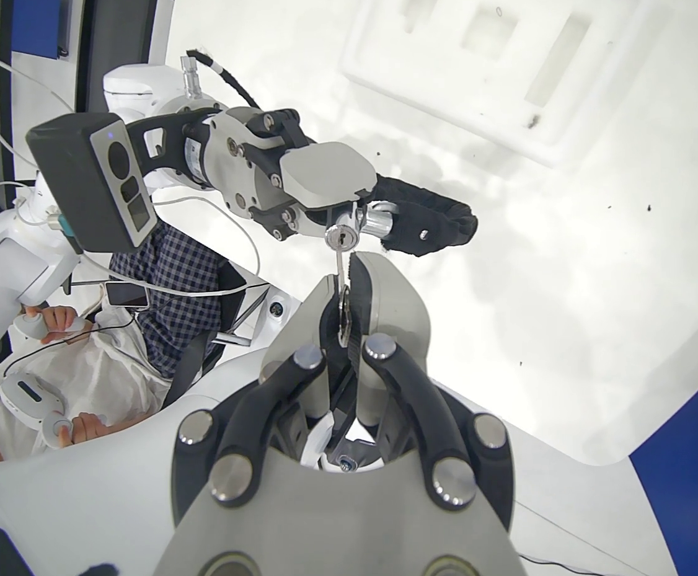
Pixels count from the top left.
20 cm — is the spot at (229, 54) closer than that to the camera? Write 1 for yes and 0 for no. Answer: 0
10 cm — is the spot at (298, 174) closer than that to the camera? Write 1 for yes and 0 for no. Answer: 0
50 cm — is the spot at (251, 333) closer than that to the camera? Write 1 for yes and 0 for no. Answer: 0
